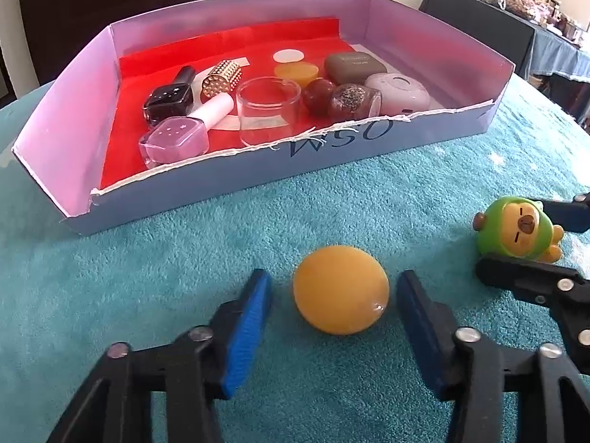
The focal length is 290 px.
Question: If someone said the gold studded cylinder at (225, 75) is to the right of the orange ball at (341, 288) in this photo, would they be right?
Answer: No

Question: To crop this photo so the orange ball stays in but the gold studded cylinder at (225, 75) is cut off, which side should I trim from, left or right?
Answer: Left

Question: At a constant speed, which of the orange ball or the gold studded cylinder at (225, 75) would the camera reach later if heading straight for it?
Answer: The gold studded cylinder

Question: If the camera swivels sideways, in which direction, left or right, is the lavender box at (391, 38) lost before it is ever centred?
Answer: Left

